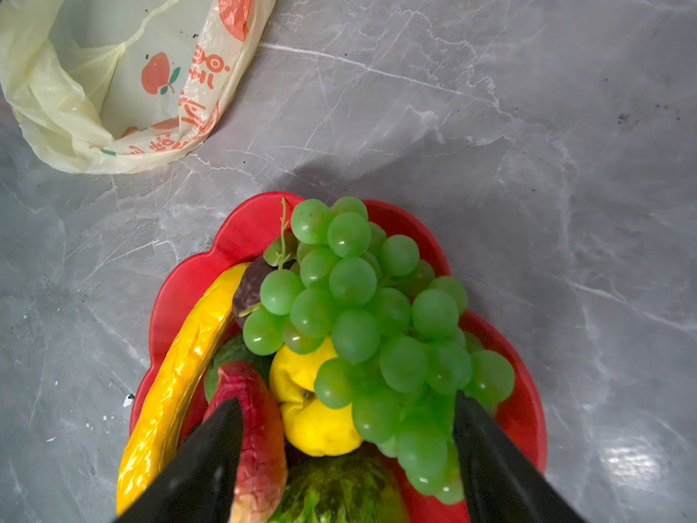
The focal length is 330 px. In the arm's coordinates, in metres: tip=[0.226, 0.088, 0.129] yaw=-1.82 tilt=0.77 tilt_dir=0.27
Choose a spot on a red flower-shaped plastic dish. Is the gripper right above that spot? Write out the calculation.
Red flower-shaped plastic dish: pixel (248, 231)
Spot straight below the gripper: (373, 392)
Error right in the image ≈ -0.108 m
Error up in the image ≈ 0.075 m
Image right, in the arm's axes = (cos(yaw), sin(yaw)) = (cos(-1.82), sin(-1.82)) = (-0.247, -0.969)
Image up, in the arm's axes = (-sin(yaw), cos(yaw)) = (0.969, -0.247)
Move = error right × image right + error up × image up = -0.108 × (-0.247, -0.969) + 0.075 × (0.969, -0.247) = (0.099, 0.086) m
Goal = tip + move = (0.226, 0.088) + (0.099, 0.086) = (0.325, 0.174) m
Length of the move = √(0.099² + 0.086²) = 0.131 m
Lined up (within 0.02 m)? 0.131 ≥ 0.02, so no
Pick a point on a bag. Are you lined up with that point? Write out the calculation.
Bag: pixel (161, 77)
Spot straight below the gripper: (373, 392)
Error right in the image ≈ -0.270 m
Error up in the image ≈ 0.250 m
Image right, in the arm's axes = (cos(yaw), sin(yaw)) = (cos(-1.82), sin(-1.82)) = (-0.247, -0.969)
Image up, in the arm's axes = (-sin(yaw), cos(yaw)) = (0.969, -0.247)
Move = error right × image right + error up × image up = -0.270 × (-0.247, -0.969) + 0.250 × (0.969, -0.247) = (0.309, 0.200) m
Goal = tip + move = (0.226, 0.088) + (0.309, 0.200) = (0.535, 0.288) m
Length of the move = √(0.309² + 0.200²) = 0.368 m
Lined up (within 0.02 m)? 0.368 ≥ 0.02, so no
